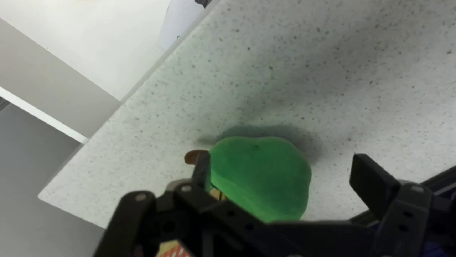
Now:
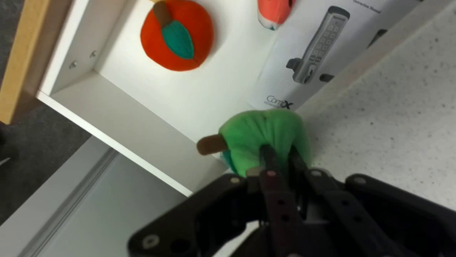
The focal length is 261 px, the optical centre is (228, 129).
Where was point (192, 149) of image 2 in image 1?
[97, 95]
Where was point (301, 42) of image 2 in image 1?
out of view
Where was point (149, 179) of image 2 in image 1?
[55, 130]
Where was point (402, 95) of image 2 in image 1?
[276, 13]
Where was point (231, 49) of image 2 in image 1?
out of view
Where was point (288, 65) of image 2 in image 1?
out of view
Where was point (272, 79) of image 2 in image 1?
[181, 14]
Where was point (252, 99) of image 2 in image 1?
[161, 37]
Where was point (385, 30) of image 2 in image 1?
out of view
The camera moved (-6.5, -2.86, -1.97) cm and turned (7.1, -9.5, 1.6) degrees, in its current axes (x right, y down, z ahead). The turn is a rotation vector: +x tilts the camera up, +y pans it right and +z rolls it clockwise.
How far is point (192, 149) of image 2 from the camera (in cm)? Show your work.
Same point in image 1: (97, 95)
Lens distortion: small
Without the rotation = (97, 95) rotated by (-7.1, 9.5, -1.6) degrees = (148, 132)
Disparity in x = 148 - 192 = -44 px
Pixels from centre = 148 - 228 = -80 px
Depth = (focal length · move right - pixels from centre · move ahead) / disparity = (261 · (-6.5) - (-80) · (-1.97)) / (-44) = (-1696.5 - 157.6) / (-44) = -1854.1 / (-44) = 42.1 cm
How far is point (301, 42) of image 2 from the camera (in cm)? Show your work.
Same point in image 1: out of view, so can't triangulate
Depth ≈ 31.8 cm
